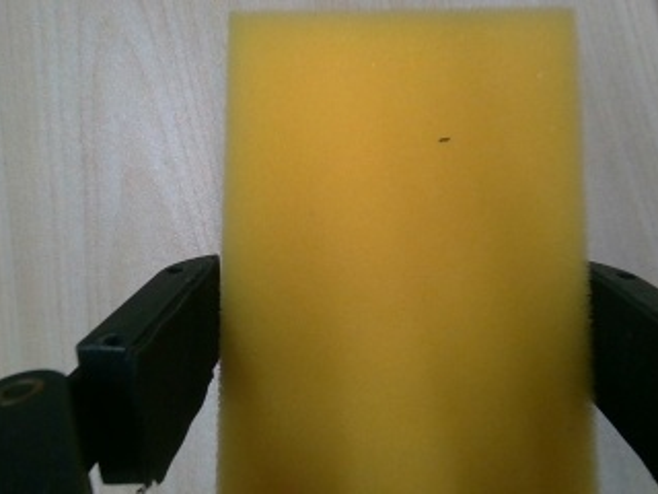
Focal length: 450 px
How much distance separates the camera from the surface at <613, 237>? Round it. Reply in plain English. In this image, the depth of the surface at <613, 237> is roughly 5 in.
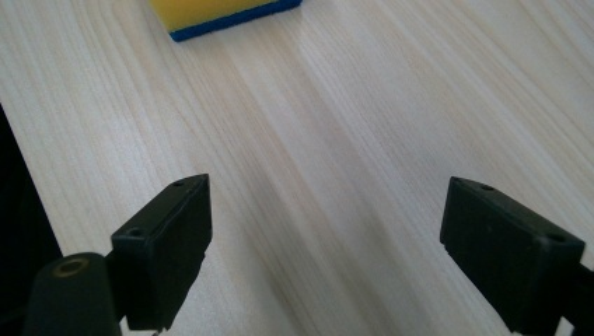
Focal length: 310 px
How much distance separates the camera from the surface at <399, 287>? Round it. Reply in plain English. In this image, the depth of the surface at <399, 287> is roughly 5 in.
